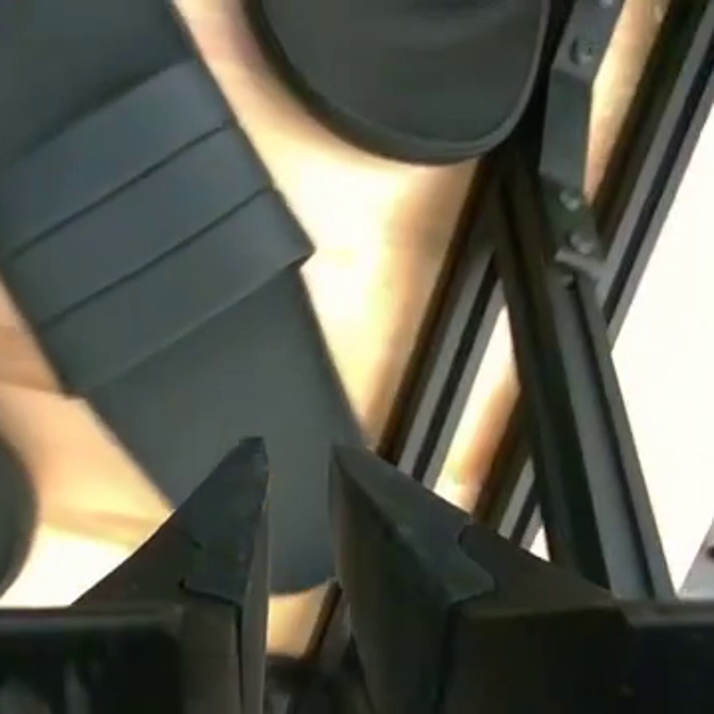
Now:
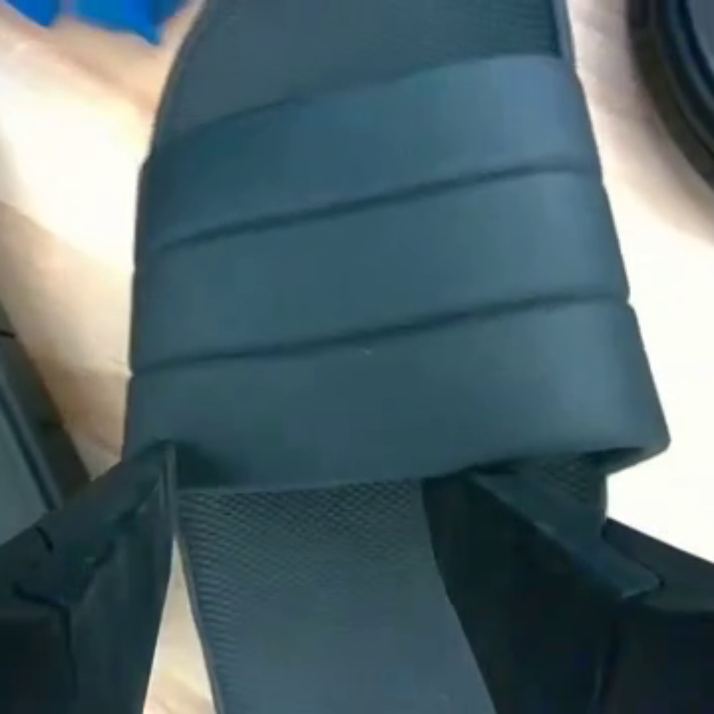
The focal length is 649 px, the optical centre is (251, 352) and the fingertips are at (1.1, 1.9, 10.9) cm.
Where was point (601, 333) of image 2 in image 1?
[268, 209]
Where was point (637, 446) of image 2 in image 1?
[303, 255]
